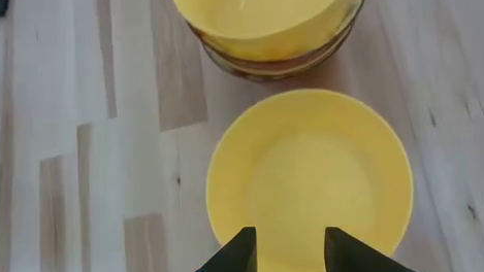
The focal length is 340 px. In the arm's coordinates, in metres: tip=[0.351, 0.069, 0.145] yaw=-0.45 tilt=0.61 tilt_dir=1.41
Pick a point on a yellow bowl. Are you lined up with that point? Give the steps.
Yellow bowl: at (311, 168)
Going straight down, the gripper lands at: (312, 249)
Offset right in the picture ≈ 0.001 m
Offset up in the picture ≈ 0.057 m
Picture right, in the arm's axes = (cos(yaw), sin(yaw)) = (cos(-0.45), sin(-0.45)) = (0.900, -0.435)
Picture up, in the arm's axes = (-sin(yaw), cos(yaw)) = (0.435, 0.900)
Move = offset right × picture right + offset up × picture up = 0.001 × (0.900, -0.435) + 0.057 × (0.435, 0.900) = (0.026, 0.051) m
Target = tip + move = (0.351, 0.069) + (0.026, 0.051) = (0.377, 0.120) m
Distance to move = √(0.026² + 0.051²) = 0.057 m
Lined up (within 0.02 m)? 0.057 ≥ 0.02, so no
